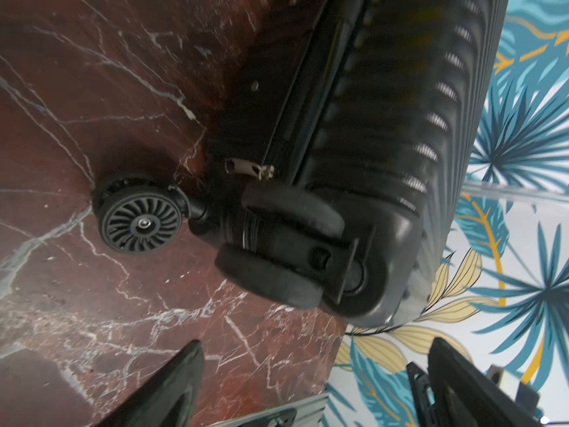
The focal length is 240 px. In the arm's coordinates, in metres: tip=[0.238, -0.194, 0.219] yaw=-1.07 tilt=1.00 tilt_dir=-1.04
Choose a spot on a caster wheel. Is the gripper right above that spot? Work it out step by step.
Caster wheel: pixel (292, 205)
Going straight down, the gripper lands at: (129, 233)
Gap right in the image ≈ 0.019 m
Gap up in the image ≈ 0.045 m
Image right, in the arm's axes = (cos(yaw), sin(yaw)) = (cos(-1.07), sin(-1.07)) = (0.480, -0.877)
Image up, in the arm's axes = (-sin(yaw), cos(yaw)) = (0.877, 0.480)
Move = gap right × image right + gap up × image up = 0.019 × (0.480, -0.877) + 0.045 × (0.877, 0.480) = (0.049, 0.005) m
Goal = tip + move = (0.238, -0.194) + (0.049, 0.005) = (0.287, -0.189) m
Length of the move = √(0.049² + 0.005²) = 0.049 m
Lined up (within 0.02 m)? 0.049 ≥ 0.02, so no
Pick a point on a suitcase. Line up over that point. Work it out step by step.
Suitcase: pixel (341, 143)
Going straight down, the gripper lands at: (129, 233)
Gap right in the image ≈ 0.092 m
Gap up in the image ≈ 0.057 m
Image right, in the arm's axes = (cos(yaw), sin(yaw)) = (cos(-1.07), sin(-1.07)) = (0.480, -0.877)
Image up, in the arm's axes = (-sin(yaw), cos(yaw)) = (0.877, 0.480)
Move = gap right × image right + gap up × image up = 0.092 × (0.480, -0.877) + 0.057 × (0.877, 0.480) = (0.094, -0.053) m
Goal = tip + move = (0.238, -0.194) + (0.094, -0.053) = (0.332, -0.247) m
Length of the move = √(0.094² + (-0.053)²) = 0.108 m
Lined up before moving (within 0.02 m)? 0.108 ≥ 0.02, so no
